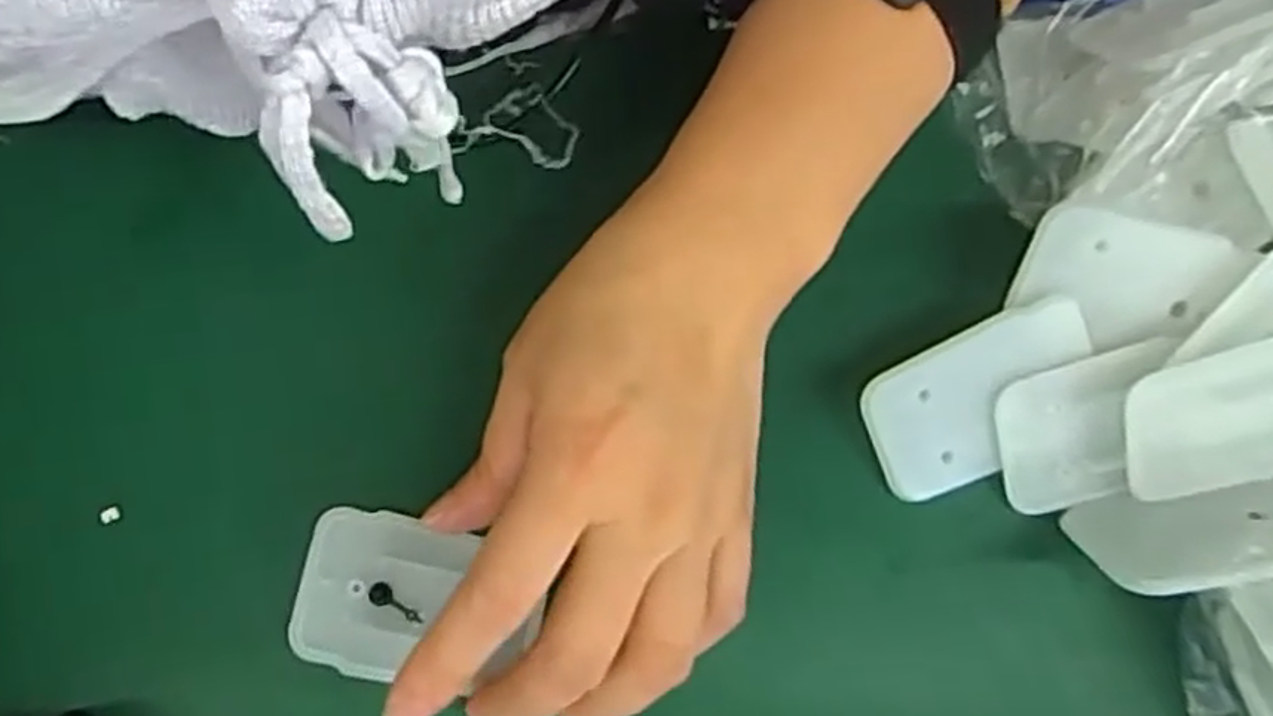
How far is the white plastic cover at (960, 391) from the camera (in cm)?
29.0
